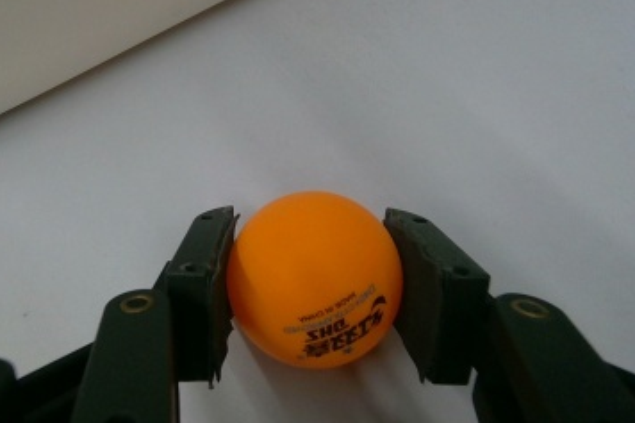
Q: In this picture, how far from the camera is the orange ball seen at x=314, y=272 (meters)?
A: The camera is separated from the orange ball seen at x=314, y=272 by 0.061 m.
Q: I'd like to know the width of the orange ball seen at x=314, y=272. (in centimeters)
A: Side to side, the width of the orange ball seen at x=314, y=272 is about 3.2 cm.
